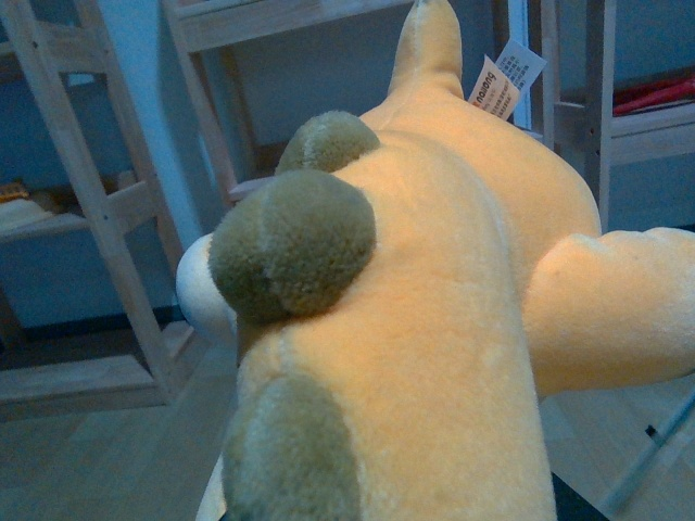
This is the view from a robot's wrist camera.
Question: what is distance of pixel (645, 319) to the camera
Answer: 4.4 inches.

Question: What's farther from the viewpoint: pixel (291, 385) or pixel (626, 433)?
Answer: Pixel (626, 433).

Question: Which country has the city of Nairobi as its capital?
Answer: Nairobi is the capital of Kenya.

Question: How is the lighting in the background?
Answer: Dim, with a bluish tint

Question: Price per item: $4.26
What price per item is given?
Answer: $4.26

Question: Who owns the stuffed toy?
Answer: Can't tell from the photo

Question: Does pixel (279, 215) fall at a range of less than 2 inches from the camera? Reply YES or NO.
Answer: NO.

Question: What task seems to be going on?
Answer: Possibly picking up or inspecting a soft toy

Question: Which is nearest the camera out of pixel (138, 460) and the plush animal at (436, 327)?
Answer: The plush animal at (436, 327).

